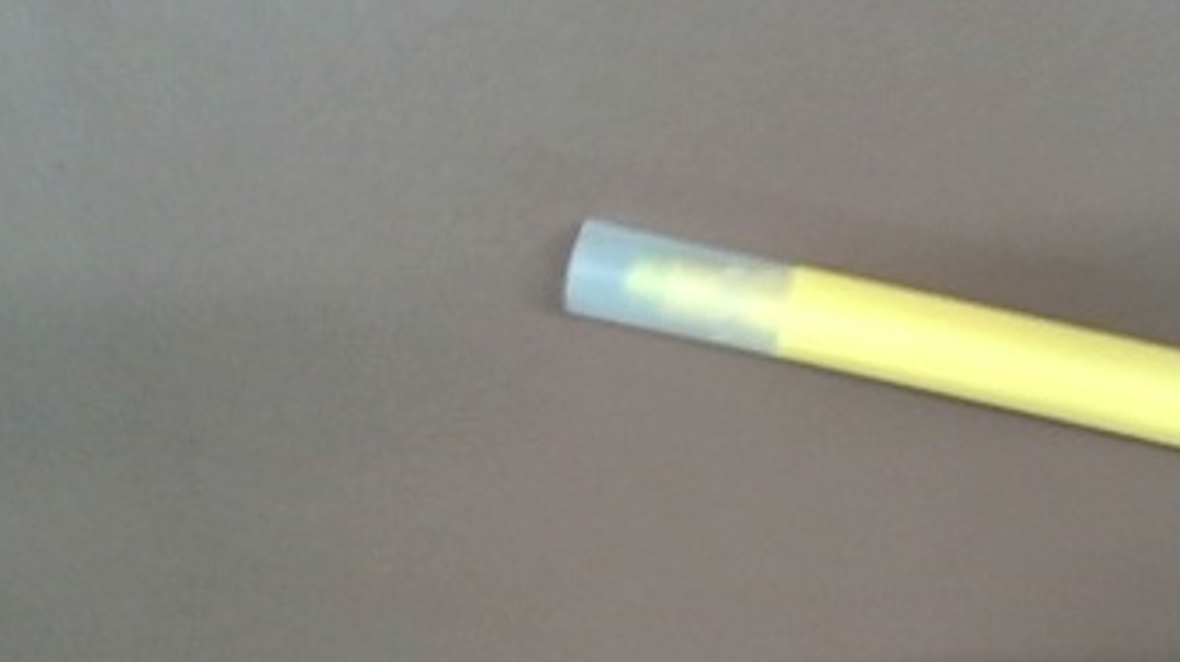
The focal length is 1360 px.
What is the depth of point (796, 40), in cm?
21.6
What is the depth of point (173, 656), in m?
0.248
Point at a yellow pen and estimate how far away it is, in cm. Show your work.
Location: (800, 313)
Endpoints: (960, 396), (980, 308)
Size in pixels = √((980 − 960)² + (396 − 308)²) = 90 px
Physical size ≈ 1.5 cm
Distance = focal length × physical size ÷ size in pixels = 1360 × 1.5 ÷ 90 = 22.7 cm
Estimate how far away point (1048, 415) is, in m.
0.224
